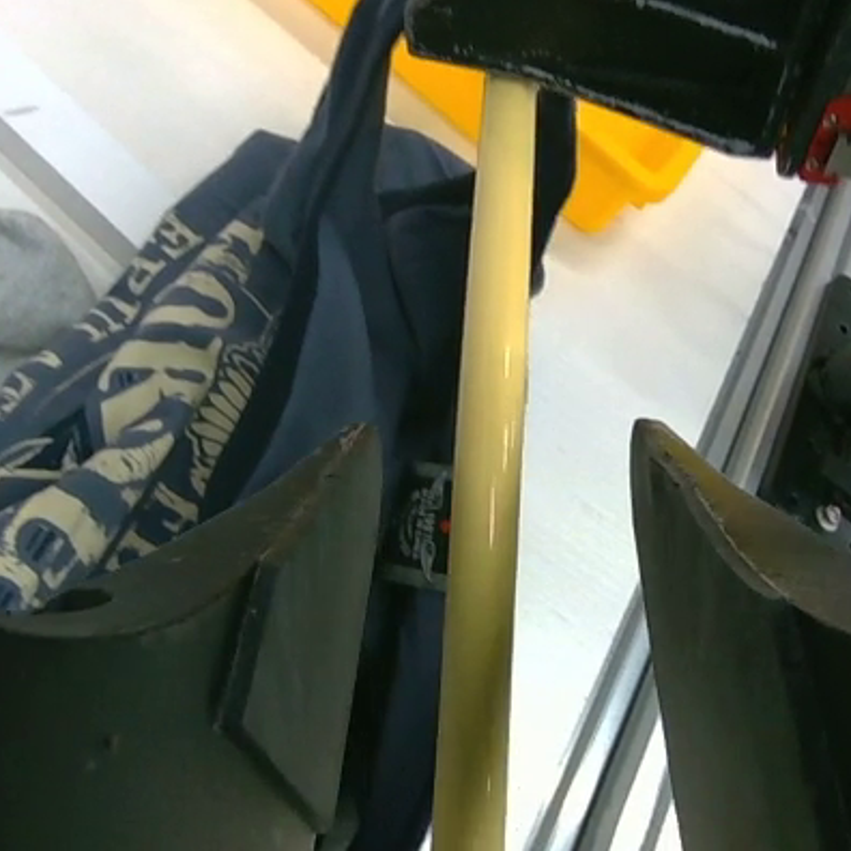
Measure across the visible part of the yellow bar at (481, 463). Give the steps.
Actual size: about 1.2 cm
Edges: (455, 462), (521, 465)
Apparent size = sqrt((521 - 455)^2 + (465 - 462)^2) = 66 px
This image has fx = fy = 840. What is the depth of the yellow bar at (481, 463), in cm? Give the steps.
Distance from the camera = focal length * actual size / apparent size = 840 * 1.2 / 66 = 15.3 cm
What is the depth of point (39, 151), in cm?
32.4
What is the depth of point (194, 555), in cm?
8.8
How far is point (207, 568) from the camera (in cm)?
8.4
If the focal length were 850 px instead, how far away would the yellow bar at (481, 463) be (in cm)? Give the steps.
Distance from the camera = focal length * actual size / apparent size = 850 * 1.2 / 66 = 15.5 cm
